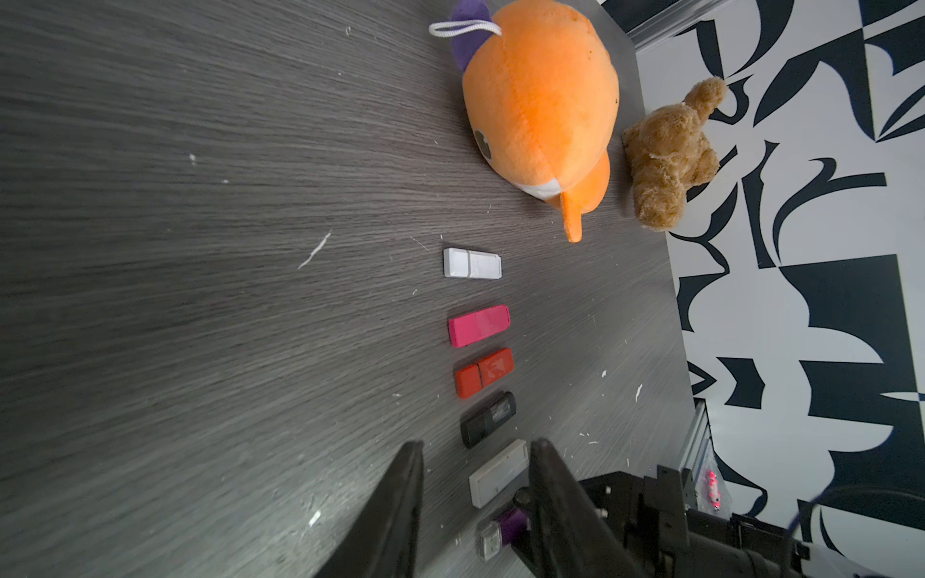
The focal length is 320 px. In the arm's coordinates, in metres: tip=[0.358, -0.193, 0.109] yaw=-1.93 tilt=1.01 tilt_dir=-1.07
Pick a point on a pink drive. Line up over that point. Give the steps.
Pink drive: at (477, 326)
Going straight down, the gripper lands at: (337, 421)
Offset right in the image ≈ 0.092 m
Offset up in the image ≈ 0.048 m
Image right, in the arm's axes = (cos(yaw), sin(yaw)) = (cos(-1.93), sin(-1.93)) = (-0.352, -0.936)
Image up, in the arm's axes = (-sin(yaw), cos(yaw)) = (0.936, -0.352)
Move = offset right × image right + offset up × image up = 0.092 × (-0.352, -0.936) + 0.048 × (0.936, -0.352) = (0.013, -0.103) m
Goal = tip + move = (0.358, -0.193) + (0.013, -0.103) = (0.371, -0.296) m
Length of the move = √(0.013² + (-0.103)²) = 0.104 m
Lined up before moving (within 0.02 m)? 0.104 ≥ 0.02, so no
